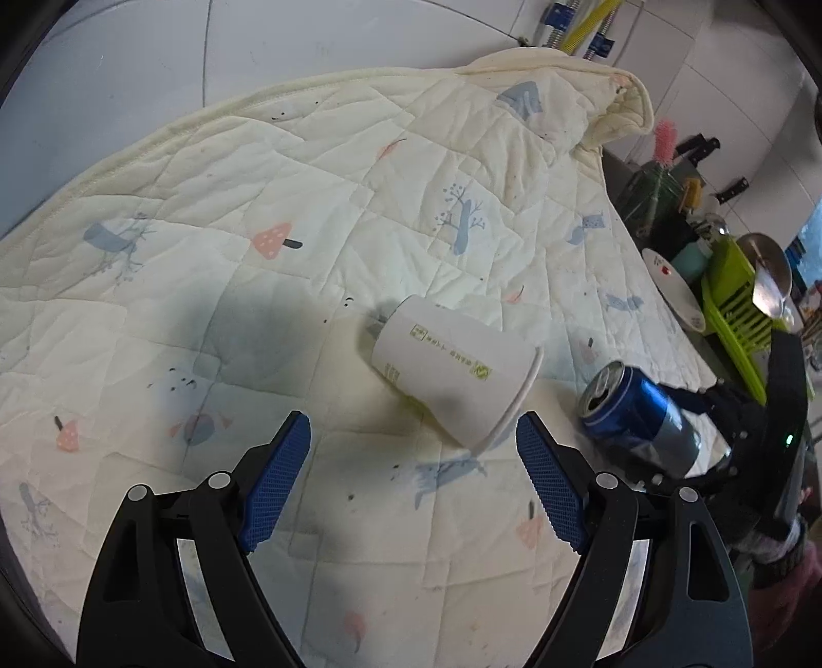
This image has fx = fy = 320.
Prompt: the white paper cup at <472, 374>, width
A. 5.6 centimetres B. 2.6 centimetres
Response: A. 5.6 centimetres

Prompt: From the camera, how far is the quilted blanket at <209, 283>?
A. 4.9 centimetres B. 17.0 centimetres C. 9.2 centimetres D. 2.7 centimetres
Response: B. 17.0 centimetres

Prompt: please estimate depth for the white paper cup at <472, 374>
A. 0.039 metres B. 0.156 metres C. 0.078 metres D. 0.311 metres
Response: B. 0.156 metres

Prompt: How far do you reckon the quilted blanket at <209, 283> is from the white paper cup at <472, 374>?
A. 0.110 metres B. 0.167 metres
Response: B. 0.167 metres

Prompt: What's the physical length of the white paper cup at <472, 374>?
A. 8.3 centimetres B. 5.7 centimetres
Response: A. 8.3 centimetres

